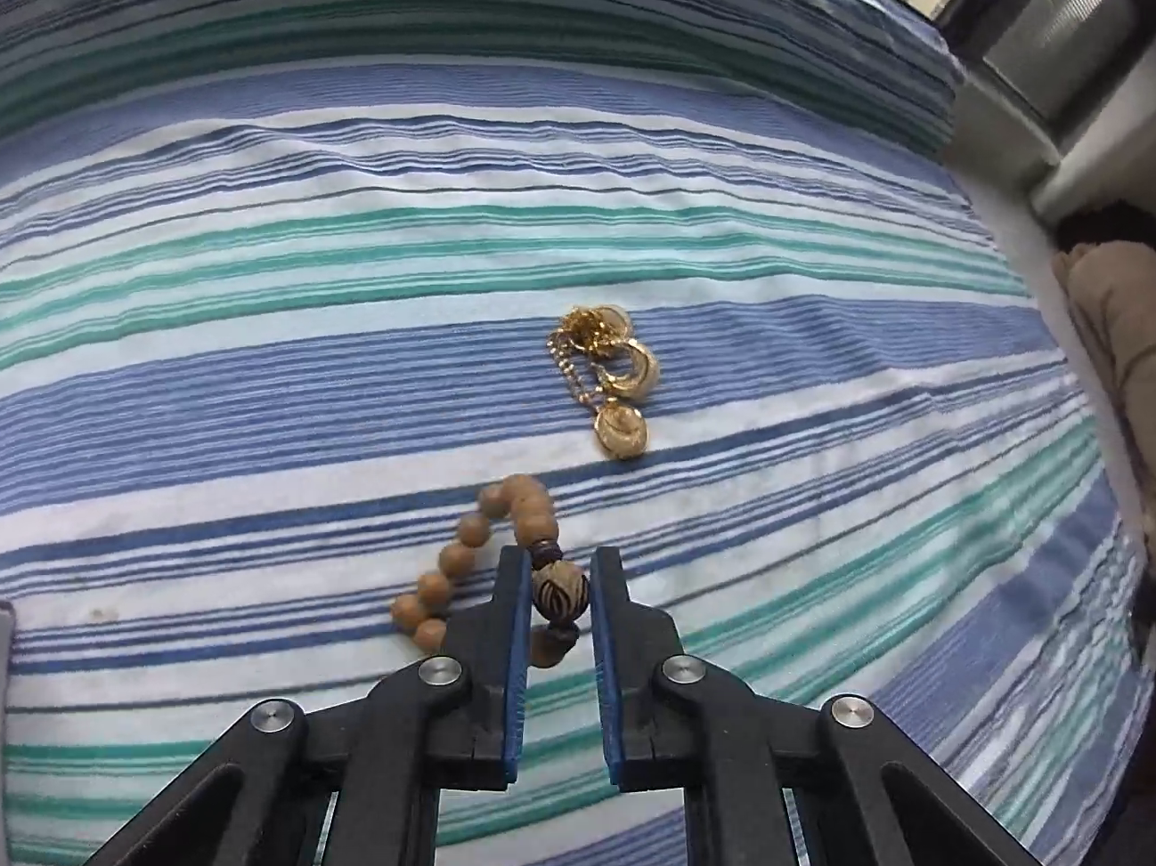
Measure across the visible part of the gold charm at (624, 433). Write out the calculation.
Actual span ≈ 2.0 cm
Edge pixels: (595, 420), (646, 443)
Apparent span = √((646 − 595)² + (443 − 420)²) = 56 px
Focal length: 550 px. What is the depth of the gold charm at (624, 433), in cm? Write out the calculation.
Distance = focal length × actual span ÷ apparent span = 550 × 2.0 ÷ 56 = 19.6 cm
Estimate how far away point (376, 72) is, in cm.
24.4
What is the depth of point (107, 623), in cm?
12.5
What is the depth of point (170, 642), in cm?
13.1
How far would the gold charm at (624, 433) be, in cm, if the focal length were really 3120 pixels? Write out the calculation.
Distance = focal length × actual span ÷ apparent span = 3120 × 2.0 ÷ 56 = 111.4 cm
